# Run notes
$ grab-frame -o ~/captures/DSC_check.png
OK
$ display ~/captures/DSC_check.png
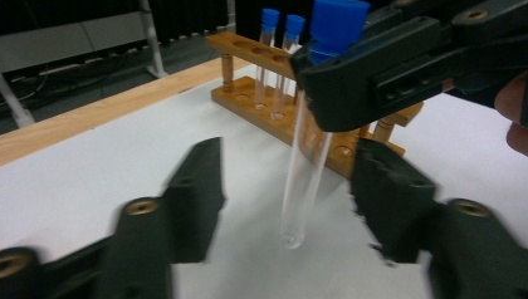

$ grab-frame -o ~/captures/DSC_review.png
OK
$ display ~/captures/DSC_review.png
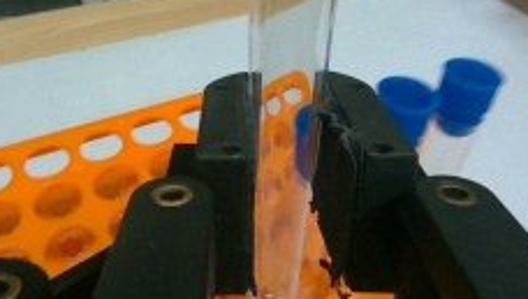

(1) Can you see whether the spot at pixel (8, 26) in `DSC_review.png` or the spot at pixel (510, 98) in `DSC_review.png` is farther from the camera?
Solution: The spot at pixel (8, 26) in `DSC_review.png`
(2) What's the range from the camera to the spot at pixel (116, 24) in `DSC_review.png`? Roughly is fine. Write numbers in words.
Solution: Forty centimetres
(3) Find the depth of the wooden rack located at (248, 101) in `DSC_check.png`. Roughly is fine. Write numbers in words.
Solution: Thirty-five centimetres
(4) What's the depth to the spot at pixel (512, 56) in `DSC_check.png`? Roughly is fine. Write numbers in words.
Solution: Seven centimetres
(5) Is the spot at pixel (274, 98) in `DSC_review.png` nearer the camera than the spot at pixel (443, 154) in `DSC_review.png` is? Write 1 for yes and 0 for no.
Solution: 1
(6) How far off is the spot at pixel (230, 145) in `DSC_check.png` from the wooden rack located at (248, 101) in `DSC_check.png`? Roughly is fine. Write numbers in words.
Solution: Seven centimetres
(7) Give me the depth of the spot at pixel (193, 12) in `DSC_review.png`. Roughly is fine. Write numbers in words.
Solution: Forty-two centimetres
